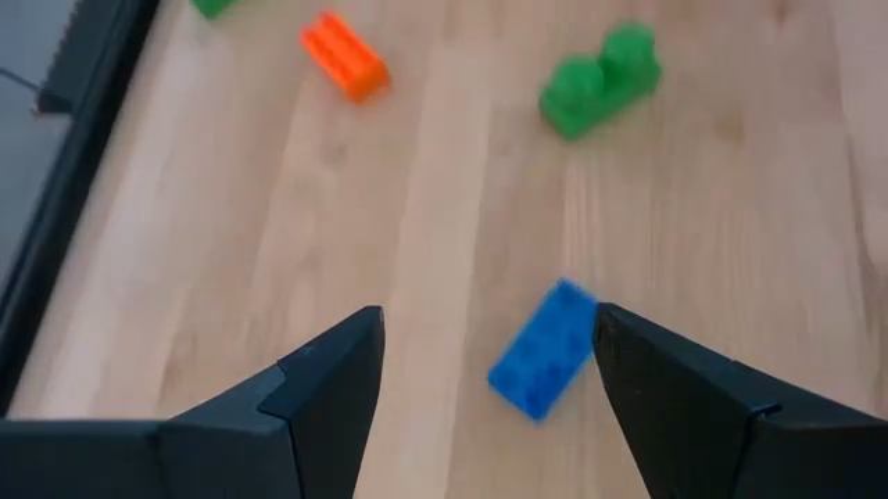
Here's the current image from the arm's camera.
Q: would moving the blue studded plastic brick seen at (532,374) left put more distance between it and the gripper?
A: nope
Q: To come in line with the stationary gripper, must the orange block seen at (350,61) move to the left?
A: nope
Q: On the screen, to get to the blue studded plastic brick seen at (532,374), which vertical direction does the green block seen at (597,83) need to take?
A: down
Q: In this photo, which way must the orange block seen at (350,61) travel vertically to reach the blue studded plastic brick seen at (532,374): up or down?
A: down
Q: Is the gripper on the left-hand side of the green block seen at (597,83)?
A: yep
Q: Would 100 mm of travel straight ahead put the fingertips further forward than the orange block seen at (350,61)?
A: nope
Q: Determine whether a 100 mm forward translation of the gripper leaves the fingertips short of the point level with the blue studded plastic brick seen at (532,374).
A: nope
